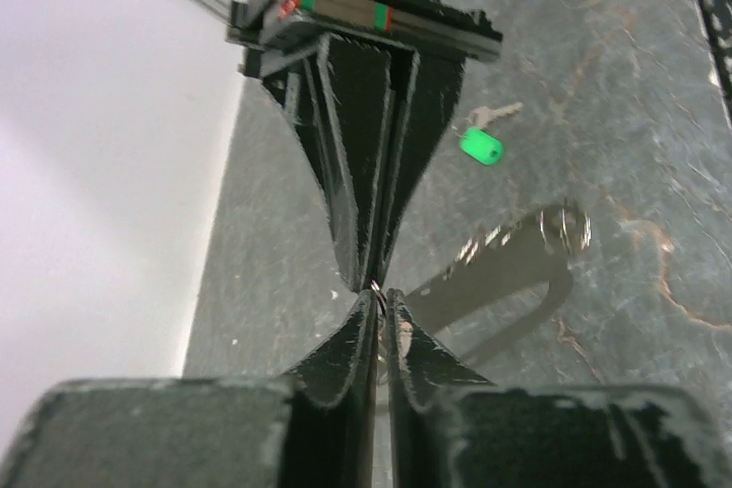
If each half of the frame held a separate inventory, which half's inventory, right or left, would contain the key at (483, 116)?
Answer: Right
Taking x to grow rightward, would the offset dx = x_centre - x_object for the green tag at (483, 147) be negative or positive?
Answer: Negative
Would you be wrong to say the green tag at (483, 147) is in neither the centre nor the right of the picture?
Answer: Yes
